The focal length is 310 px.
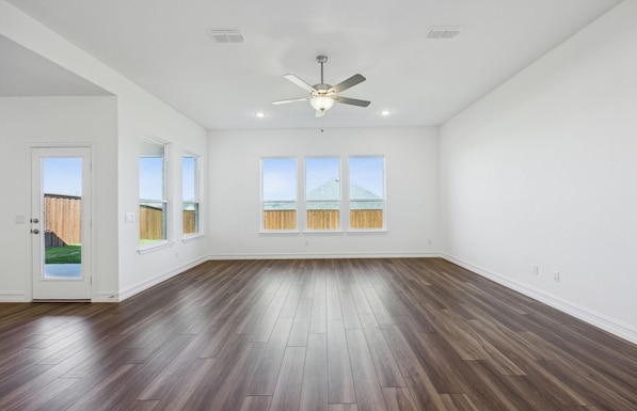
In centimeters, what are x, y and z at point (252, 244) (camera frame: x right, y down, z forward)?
(-150, 90, 699)

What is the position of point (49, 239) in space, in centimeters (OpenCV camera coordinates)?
(-357, 45, 414)

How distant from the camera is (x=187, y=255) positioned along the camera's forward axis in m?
6.02

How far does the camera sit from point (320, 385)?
81.2 inches

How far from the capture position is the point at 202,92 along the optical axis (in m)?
4.66

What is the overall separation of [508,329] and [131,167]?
197 inches

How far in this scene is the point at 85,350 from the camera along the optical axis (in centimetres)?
266

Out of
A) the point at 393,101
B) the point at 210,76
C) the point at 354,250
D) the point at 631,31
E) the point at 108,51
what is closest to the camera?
the point at 631,31

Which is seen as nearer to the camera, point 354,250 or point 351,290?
point 351,290

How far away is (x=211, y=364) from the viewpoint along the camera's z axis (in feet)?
7.77

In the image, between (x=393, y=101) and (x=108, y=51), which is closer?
(x=108, y=51)

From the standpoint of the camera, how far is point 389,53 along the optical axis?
11.5 feet

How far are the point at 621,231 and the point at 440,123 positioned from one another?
441 cm

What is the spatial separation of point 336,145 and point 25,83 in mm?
5105

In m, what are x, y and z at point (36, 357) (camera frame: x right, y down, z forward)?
(-2.31, 1.24, 2.57)

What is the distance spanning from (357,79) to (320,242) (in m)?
4.31

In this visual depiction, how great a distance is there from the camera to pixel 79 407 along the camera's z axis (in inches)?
75.0

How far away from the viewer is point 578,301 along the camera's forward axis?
126 inches

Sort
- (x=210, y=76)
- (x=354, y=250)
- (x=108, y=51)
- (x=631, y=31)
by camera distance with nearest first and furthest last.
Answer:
(x=631, y=31), (x=108, y=51), (x=210, y=76), (x=354, y=250)

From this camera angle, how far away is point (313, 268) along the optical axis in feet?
19.3

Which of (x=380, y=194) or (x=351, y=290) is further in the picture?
(x=380, y=194)

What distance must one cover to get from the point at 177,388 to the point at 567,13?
14.6 feet

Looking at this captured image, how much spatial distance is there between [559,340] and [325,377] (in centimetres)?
214
